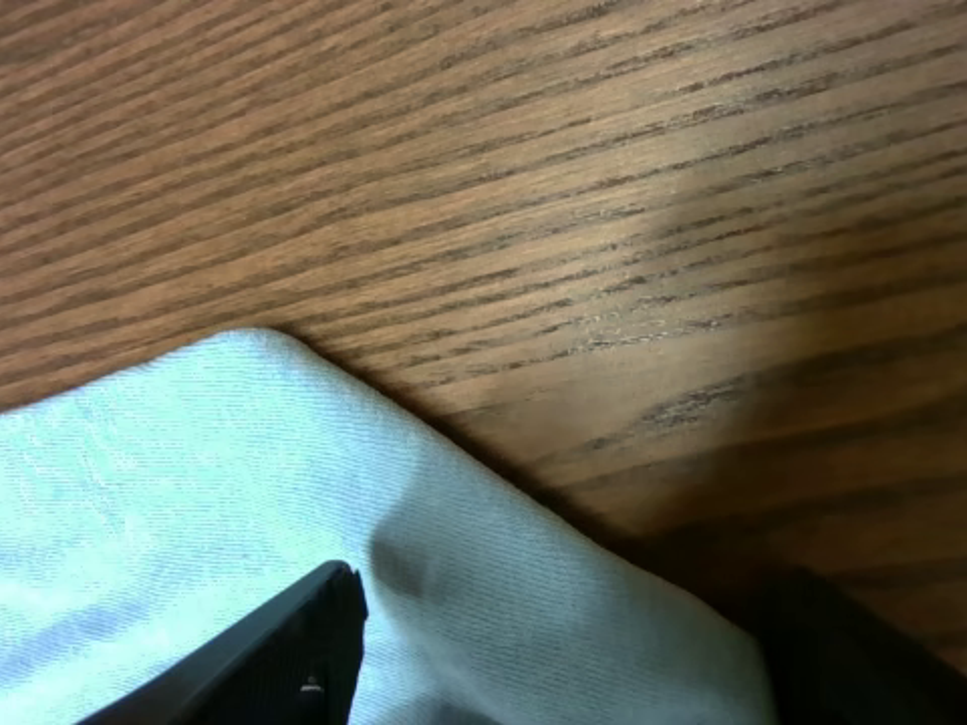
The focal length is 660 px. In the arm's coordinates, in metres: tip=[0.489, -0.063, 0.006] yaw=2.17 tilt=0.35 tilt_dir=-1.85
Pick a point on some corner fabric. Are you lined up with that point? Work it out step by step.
Corner fabric: pixel (150, 496)
Where the gripper would land: (560, 599)
Error right in the picture ≈ -0.082 m
Error up in the picture ≈ 0.004 m
Picture right, in the arm's axes = (cos(yaw), sin(yaw)) = (cos(2.17), sin(2.17)) = (-0.564, 0.826)
Picture up, in the arm's axes = (-sin(yaw), cos(yaw)) = (-0.826, -0.564)
Move = error right × picture right + error up × picture up = -0.082 × (-0.564, 0.826) + 0.004 × (-0.826, -0.564) = (0.043, -0.070) m
Target = tip + move = (0.489, -0.063) + (0.043, -0.070) = (0.532, -0.133) m
Distance to move = √(0.043² + (-0.070)²) = 0.082 m
Lined up (within 0.02 m)? 0.082 ≥ 0.02, so no
